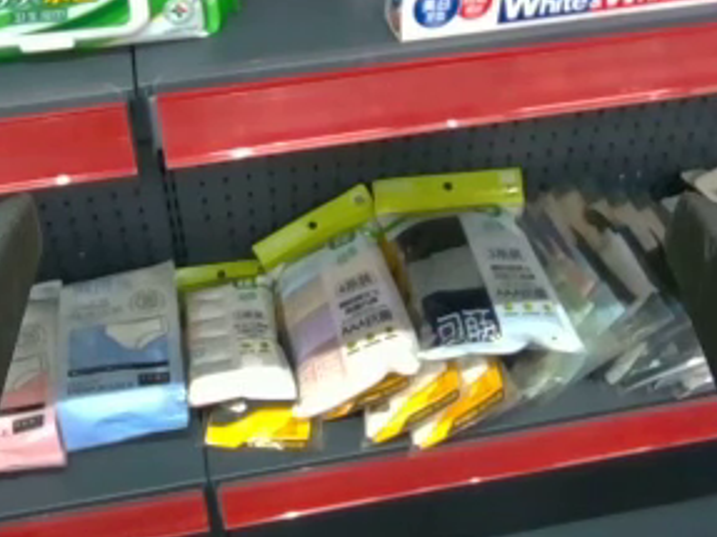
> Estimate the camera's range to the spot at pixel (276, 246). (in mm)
Somewhere near 847 mm.
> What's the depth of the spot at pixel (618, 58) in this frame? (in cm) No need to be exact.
47 cm from the camera.
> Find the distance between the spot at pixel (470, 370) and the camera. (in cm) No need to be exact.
Close to 72 cm.
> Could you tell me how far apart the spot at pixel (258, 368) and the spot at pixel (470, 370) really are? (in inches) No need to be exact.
Looks like 7 in.
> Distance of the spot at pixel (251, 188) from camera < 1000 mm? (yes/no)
yes
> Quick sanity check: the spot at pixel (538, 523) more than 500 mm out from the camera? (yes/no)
yes
